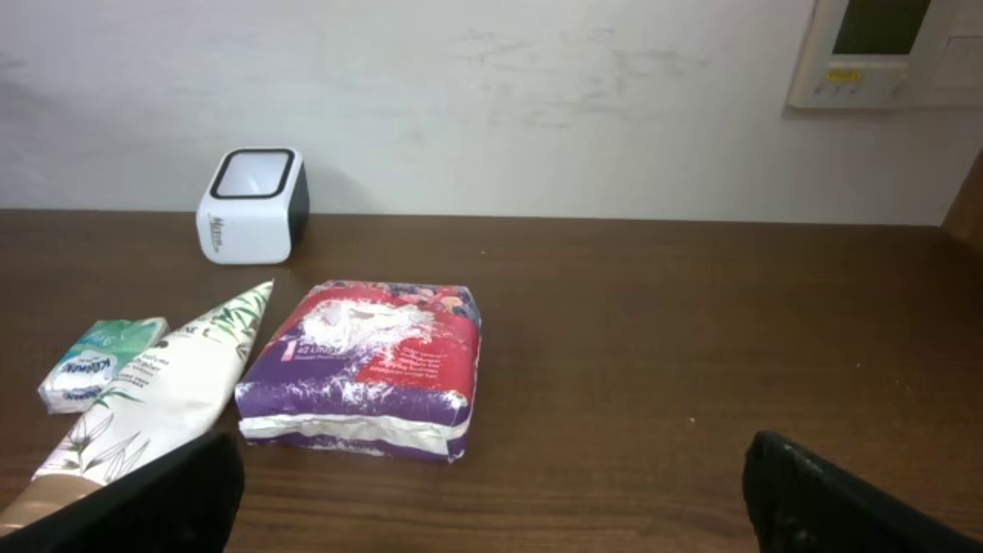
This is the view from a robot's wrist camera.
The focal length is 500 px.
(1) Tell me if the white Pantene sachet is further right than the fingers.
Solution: nope
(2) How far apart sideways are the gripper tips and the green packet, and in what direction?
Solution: 26.5 centimeters left
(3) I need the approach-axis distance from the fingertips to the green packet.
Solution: 22.4 centimeters
